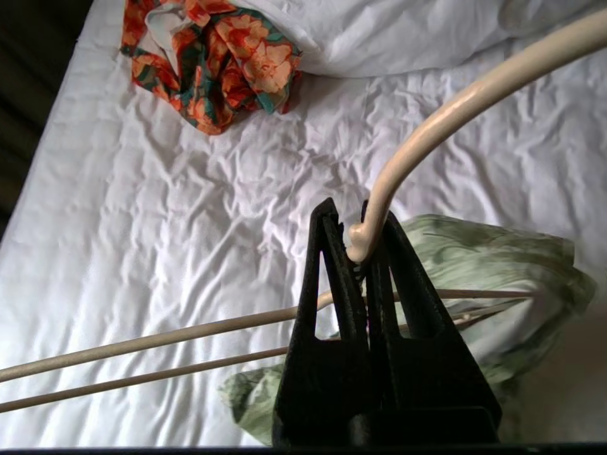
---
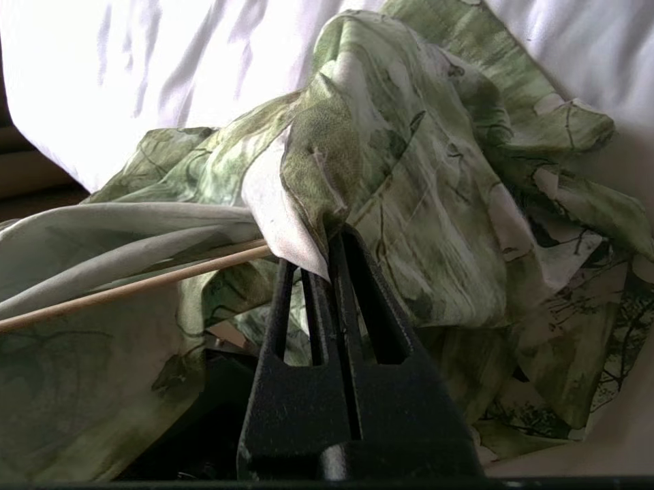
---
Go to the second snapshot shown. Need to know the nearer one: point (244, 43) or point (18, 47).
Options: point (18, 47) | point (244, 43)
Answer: point (244, 43)
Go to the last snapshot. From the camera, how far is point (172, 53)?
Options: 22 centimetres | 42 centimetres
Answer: 42 centimetres
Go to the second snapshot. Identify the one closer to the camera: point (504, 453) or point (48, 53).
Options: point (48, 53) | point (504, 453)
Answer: point (504, 453)
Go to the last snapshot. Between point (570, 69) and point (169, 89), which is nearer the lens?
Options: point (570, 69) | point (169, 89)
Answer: point (570, 69)
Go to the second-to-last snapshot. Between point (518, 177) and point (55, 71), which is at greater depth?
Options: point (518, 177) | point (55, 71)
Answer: point (55, 71)
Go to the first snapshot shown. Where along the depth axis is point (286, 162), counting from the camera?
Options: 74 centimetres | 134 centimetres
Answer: 74 centimetres
